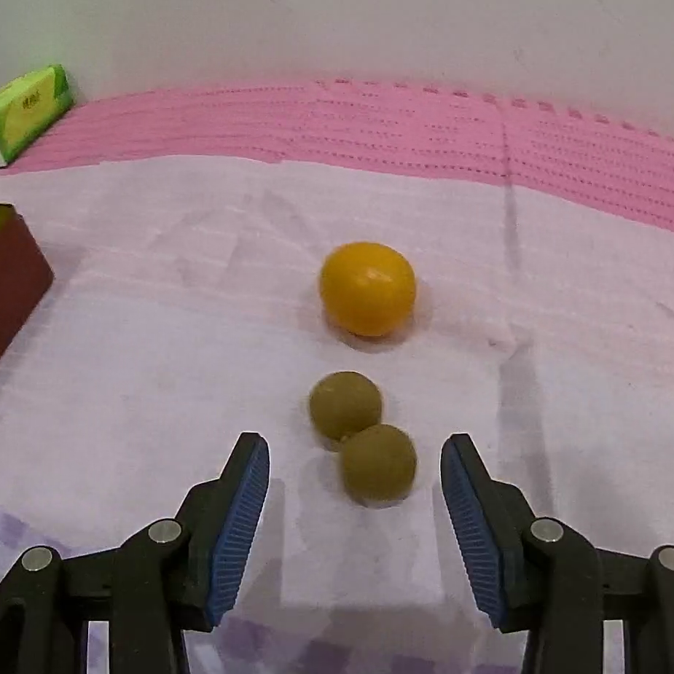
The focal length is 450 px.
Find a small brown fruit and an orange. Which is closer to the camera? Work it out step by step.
Small brown fruit: pixel (379, 464), depth ≈ 12.9 cm
Orange: pixel (368, 288), depth ≈ 16.4 cm
Depths: 12.9 < 16.4
Answer: small brown fruit
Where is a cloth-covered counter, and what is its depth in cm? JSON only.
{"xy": [612, 390], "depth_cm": 16.3}
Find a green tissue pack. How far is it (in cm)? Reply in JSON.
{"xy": [11, 118], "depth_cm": 31.2}
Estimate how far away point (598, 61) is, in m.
0.29
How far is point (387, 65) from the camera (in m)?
0.34
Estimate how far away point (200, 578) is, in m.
0.07
